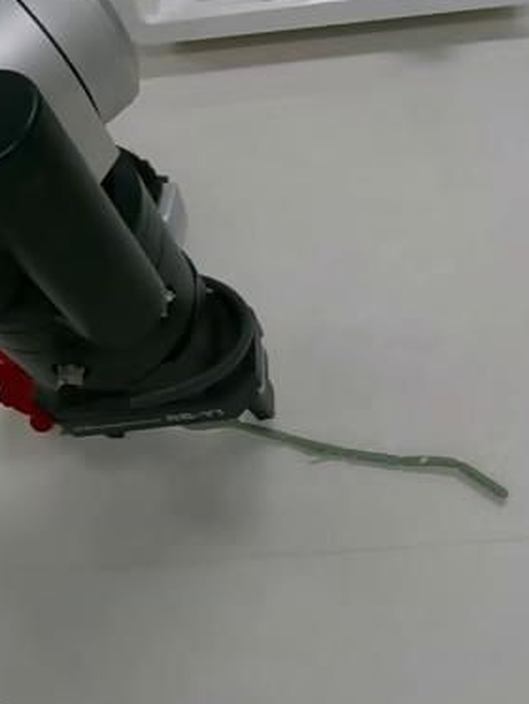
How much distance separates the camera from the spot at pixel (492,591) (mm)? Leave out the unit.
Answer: 381
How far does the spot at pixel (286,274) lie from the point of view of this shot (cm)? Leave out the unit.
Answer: 50.9
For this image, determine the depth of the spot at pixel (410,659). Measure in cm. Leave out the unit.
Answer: 36.7
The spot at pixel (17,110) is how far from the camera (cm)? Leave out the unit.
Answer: 21.3
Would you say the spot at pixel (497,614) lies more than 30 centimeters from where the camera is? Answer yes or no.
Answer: yes
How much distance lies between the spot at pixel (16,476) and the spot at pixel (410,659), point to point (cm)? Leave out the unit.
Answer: 25.1
